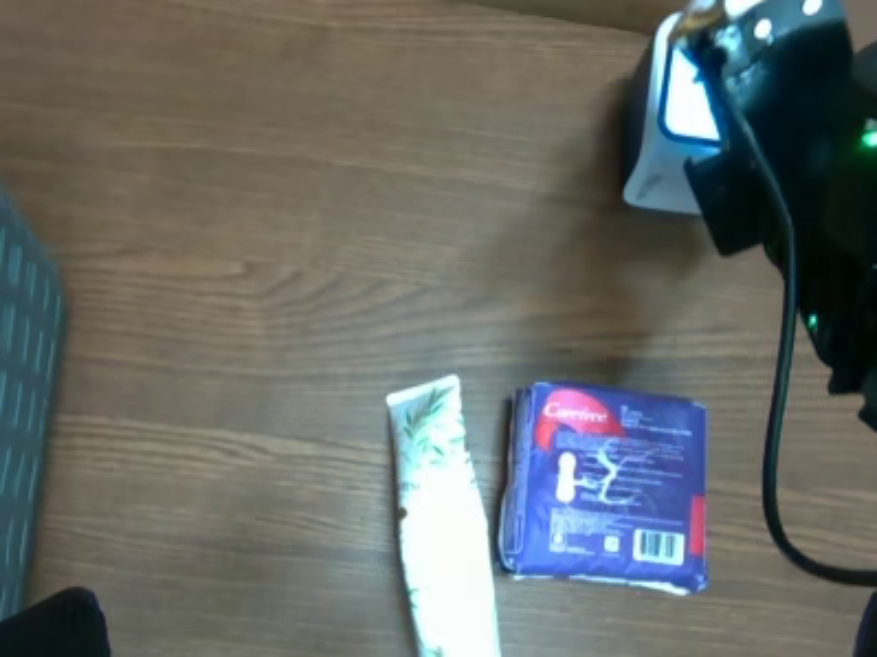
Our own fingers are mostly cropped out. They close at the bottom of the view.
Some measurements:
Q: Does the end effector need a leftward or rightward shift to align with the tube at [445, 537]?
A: left
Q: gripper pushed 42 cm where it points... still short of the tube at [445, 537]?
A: no
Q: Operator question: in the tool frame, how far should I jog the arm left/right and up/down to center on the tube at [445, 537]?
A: left by 1.6 cm and down by 21.0 cm
